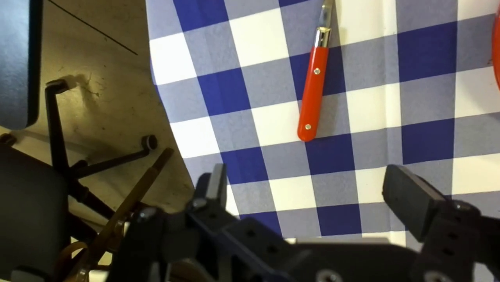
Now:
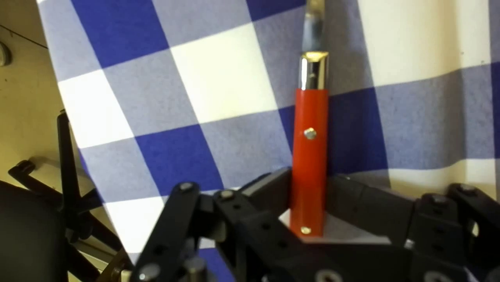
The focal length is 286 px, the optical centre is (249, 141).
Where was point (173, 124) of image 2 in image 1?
[224, 67]
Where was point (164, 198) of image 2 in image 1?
[211, 117]
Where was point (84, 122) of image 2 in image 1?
[164, 66]
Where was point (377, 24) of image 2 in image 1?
[344, 12]
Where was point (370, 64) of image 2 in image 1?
[340, 33]
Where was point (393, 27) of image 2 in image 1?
[351, 13]
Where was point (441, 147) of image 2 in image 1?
[375, 79]
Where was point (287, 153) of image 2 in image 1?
[291, 83]
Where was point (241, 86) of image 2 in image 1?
[269, 44]
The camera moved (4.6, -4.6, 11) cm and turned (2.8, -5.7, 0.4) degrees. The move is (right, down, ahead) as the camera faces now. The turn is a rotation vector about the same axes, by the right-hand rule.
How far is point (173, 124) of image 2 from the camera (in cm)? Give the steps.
Same point in image 1: (224, 67)
Lens distortion: small
With the camera's turn undone = (224, 67) rotated by (-2.8, 5.7, -0.4) degrees = (252, 82)
Parallax in x = 252 − 173 = 79 px
Pixels from centre = 252 − 249 = 3 px
Depth = (focal length × move right − pixels from centre × move ahead) / parallax = (286 × 4.6 − 3 × 11) / 79 = (1315.6 − 33) / 79 = 1282.6 / 79 = 16.2 cm
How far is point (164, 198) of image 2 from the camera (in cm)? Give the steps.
Same point in image 1: (211, 117)
Lens distortion: small
With the camera's turn undone = (211, 117) rotated by (-2.8, 5.7, -0.4) degrees = (240, 131)
Parallax in x = 240 − 164 = 76 px
Pixels from centre = 240 − 249 = -9 px
Depth = (focal length × move right − pixels from centre × move ahead) / parallax = (286 × 4.6 − (-9) × 11) / 76 = (1315.6 − (-99)) / 76 = 1414.6 / 76 = 18.6 cm
